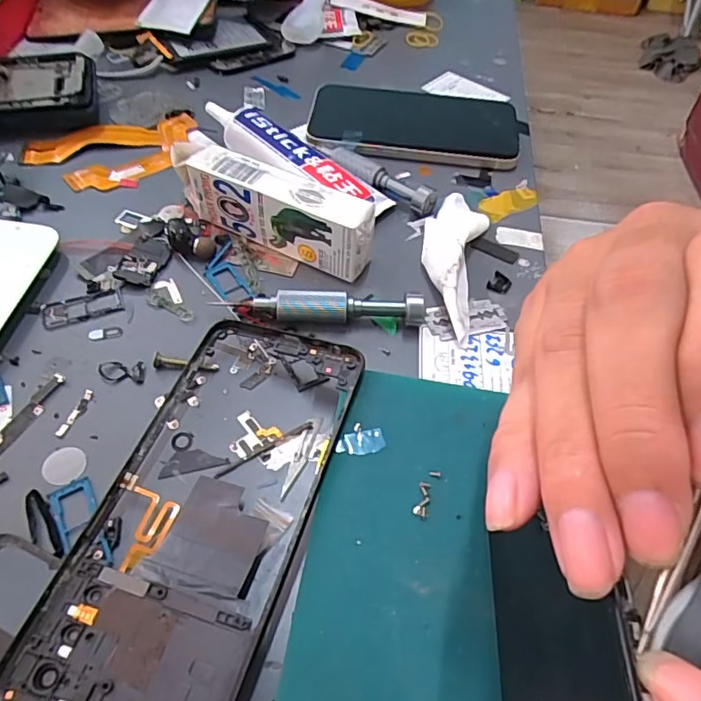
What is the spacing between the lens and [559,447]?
125mm

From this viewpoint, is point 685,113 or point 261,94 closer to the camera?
point 261,94

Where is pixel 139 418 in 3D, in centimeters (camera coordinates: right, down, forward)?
(-9.2, 3.0, 23.8)

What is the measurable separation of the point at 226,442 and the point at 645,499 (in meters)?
0.166

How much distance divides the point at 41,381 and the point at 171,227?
10.5 centimetres

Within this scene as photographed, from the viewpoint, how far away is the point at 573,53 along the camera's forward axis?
221.4 centimetres

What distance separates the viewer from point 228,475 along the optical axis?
8.80 inches

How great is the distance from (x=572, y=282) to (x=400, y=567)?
4.37 inches

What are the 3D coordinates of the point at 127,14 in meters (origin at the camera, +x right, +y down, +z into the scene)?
(-0.188, -0.284, 0.459)

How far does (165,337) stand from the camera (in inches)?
10.49

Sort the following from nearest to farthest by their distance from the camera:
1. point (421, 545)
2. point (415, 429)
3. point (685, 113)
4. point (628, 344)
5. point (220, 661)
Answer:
point (628, 344) → point (220, 661) → point (421, 545) → point (415, 429) → point (685, 113)

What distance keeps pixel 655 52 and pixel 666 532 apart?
2614mm

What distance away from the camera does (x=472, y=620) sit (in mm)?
180

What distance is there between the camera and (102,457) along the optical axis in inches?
8.86

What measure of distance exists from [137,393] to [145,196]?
0.144 metres

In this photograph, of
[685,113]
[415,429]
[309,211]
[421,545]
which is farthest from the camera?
[685,113]

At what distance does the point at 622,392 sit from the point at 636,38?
2814mm

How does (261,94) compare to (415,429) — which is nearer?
(415,429)

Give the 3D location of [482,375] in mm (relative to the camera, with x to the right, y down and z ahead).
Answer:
(64, 12, 263)

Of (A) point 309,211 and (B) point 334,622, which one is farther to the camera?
(A) point 309,211

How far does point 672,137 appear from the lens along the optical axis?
173.0cm

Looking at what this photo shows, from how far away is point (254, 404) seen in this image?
0.246m

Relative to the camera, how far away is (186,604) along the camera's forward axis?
7.20 inches
